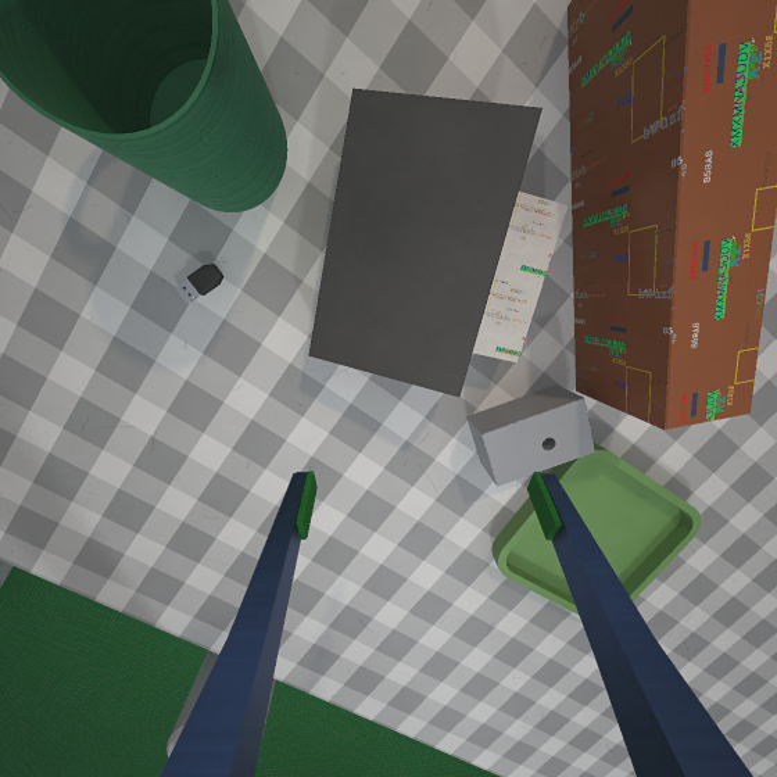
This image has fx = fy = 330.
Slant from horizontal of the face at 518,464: 0 degrees
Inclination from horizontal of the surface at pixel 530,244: 0 degrees
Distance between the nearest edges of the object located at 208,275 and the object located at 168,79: 3.5 cm
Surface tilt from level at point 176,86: 0 degrees
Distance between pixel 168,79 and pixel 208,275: 11.2 cm
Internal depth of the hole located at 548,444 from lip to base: 1.2 cm
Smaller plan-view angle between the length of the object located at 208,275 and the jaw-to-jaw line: 33 degrees
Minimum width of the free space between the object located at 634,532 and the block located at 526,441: 1.5 cm
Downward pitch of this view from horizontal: 74 degrees
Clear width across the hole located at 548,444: 1.0 cm
